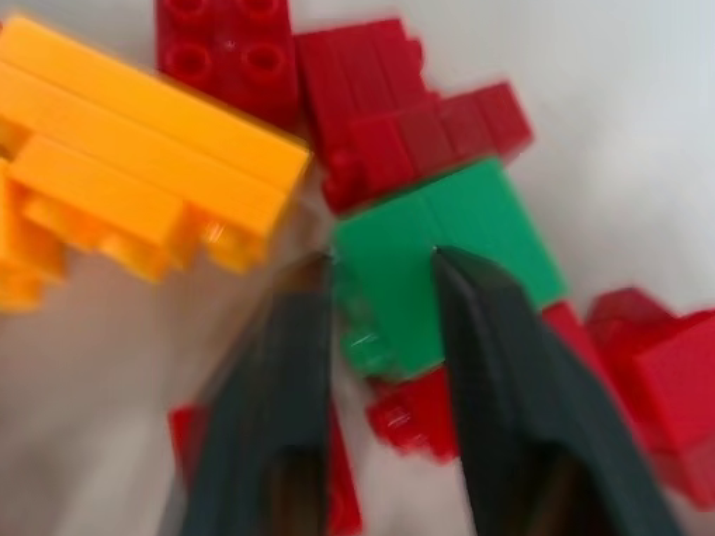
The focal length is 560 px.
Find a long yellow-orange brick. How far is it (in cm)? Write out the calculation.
Location: (247, 146)
Edge pixels: (0, 30), (302, 170)
Size in the image = √((302 − 0)² + (170 − 30)²) = 333 px
Actual size ≈ 5.8 cm
Depth = focal length × actual size ÷ size in the image = 560 × 5.8 ÷ 333 = 9.8 cm
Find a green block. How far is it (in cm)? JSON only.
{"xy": [469, 209], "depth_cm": 10.8}
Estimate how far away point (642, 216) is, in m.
0.15
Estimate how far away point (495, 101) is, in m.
0.12
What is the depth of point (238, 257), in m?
0.10
